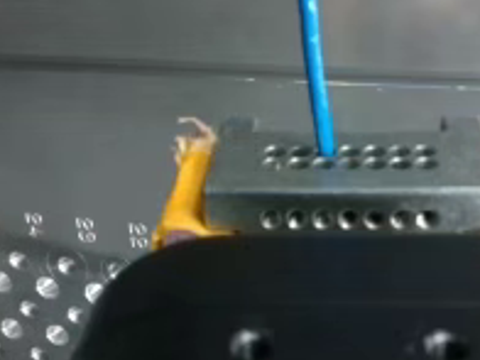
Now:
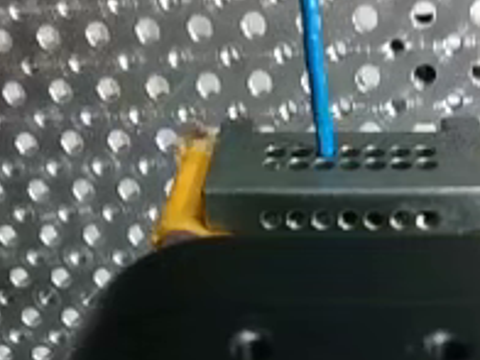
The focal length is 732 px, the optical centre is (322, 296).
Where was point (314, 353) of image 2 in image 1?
on the gripper
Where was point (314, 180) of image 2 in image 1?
moved
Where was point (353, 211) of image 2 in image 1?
moved
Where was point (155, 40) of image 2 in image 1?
out of view
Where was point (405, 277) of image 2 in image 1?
on the gripper
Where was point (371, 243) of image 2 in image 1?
on the gripper
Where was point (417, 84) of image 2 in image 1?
out of view
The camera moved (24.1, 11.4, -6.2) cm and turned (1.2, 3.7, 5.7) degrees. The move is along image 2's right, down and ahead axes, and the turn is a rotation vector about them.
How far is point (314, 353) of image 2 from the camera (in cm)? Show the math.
Match in image 1: it moves with the camera, so can't triangulate
Estimated depth ~ 7.7 cm
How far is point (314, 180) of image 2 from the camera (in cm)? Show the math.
Match in image 1: it moved, so can't triangulate
Estimated depth ~ 12.0 cm
